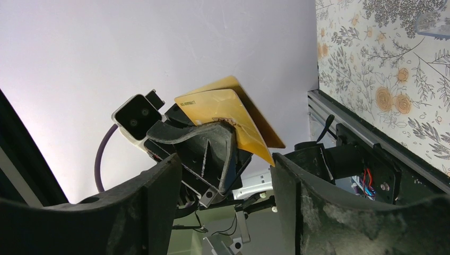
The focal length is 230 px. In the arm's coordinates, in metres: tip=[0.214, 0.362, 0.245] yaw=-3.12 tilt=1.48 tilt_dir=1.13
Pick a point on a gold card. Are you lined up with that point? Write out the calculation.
Gold card: at (211, 105)
Spot straight below the gripper: (259, 152)
Offset right in the picture ≈ -0.031 m
Offset up in the picture ≈ -0.015 m (as if seen from straight overhead; perspective puts the point's pixel above the landing spot)
Picture right, in the arm's axes = (cos(yaw), sin(yaw)) = (cos(-3.12), sin(-3.12)) = (-1.000, -0.022)
Picture up, in the arm's axes = (-sin(yaw), cos(yaw)) = (0.022, -1.000)
Move = offset right × picture right + offset up × picture up = -0.031 × (-1.000, -0.022) + (-0.015) × (0.022, -1.000) = (0.031, 0.016) m
Target = tip + move = (0.214, 0.362) + (0.031, 0.016) = (0.245, 0.378) m
Length of the move = √(0.031² + 0.016²) = 0.035 m
Lined up (within 0.02 m)? 0.035 ≥ 0.02, so no
